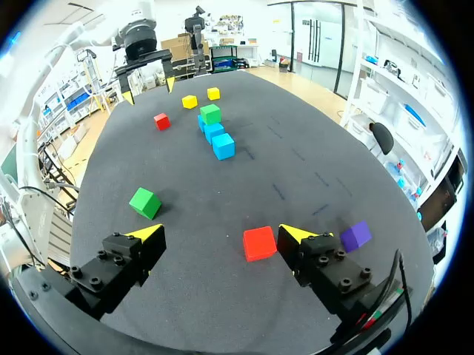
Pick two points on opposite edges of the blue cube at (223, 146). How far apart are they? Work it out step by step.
Physical span ~ 4.1 cm
Edges: (220, 135), (227, 158)
Span in the image = sqrt((227 - 220)**2 + (158 - 135)**2) = 24 px
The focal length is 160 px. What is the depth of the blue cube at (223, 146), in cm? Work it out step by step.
Distance from the camera = focal length * physical span / span in the image = 160 * 4.1 / 24 = 27.3 cm
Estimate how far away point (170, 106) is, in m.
0.45
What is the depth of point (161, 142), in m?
0.32
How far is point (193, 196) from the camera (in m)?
0.22
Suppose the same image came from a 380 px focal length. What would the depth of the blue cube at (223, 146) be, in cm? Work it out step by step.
Distance from the camera = focal length * physical span / span in the image = 380 * 4.1 / 24 = 64.9 cm
